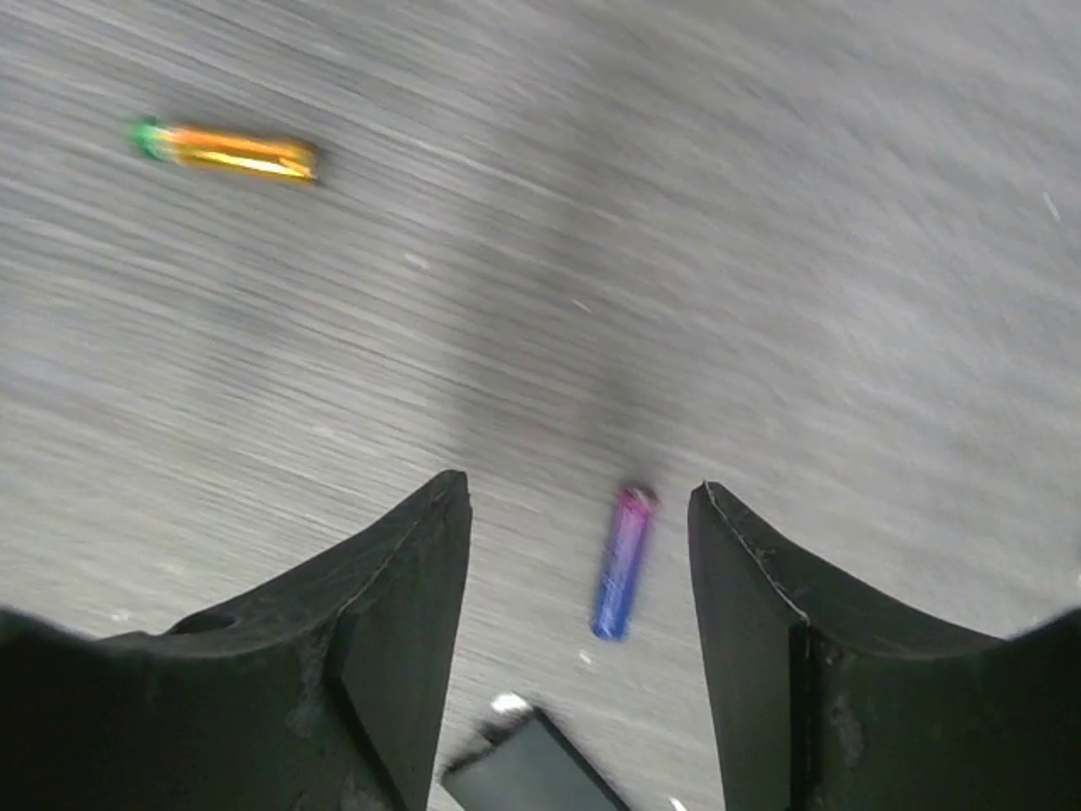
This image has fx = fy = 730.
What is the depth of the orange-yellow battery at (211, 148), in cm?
18.2
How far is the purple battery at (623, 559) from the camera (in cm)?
21.3
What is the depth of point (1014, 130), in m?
0.181
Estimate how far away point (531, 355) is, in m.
0.194
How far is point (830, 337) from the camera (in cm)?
19.2
